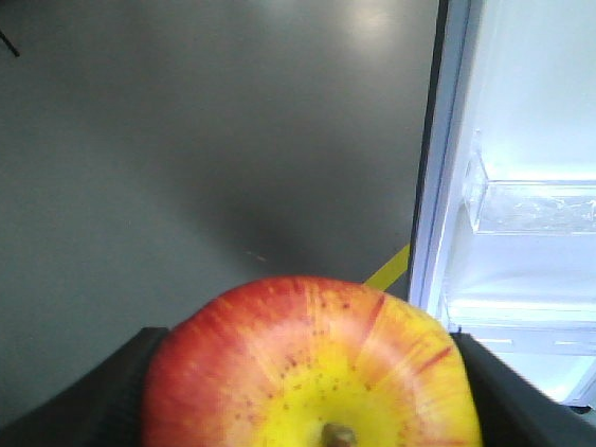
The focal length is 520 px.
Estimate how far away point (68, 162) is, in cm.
176.9
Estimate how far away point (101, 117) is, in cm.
193.0
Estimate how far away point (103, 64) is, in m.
2.172
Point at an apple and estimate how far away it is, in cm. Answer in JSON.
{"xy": [308, 392], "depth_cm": 9.4}
